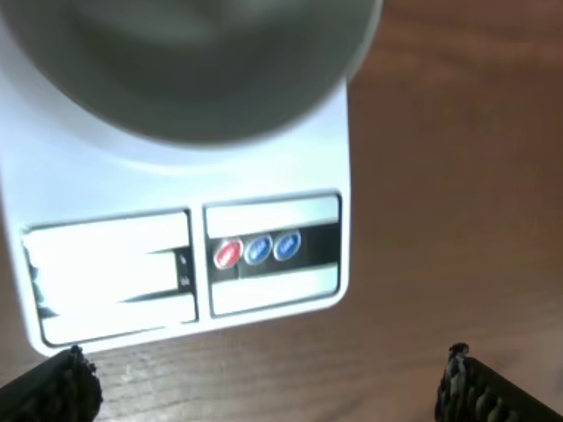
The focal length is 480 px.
**Question:** lateral delta fingertips to the white scale seen at [177, 241]
(Unit: inches) Return JSON. Count right as positive.
**Answer:** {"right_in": -1.6}

**Question:** Quick check: fingertips to the white scale seen at [177, 241], along the approach axis, how far, in inches? Return JSON.
**Answer:** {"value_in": 4.5}

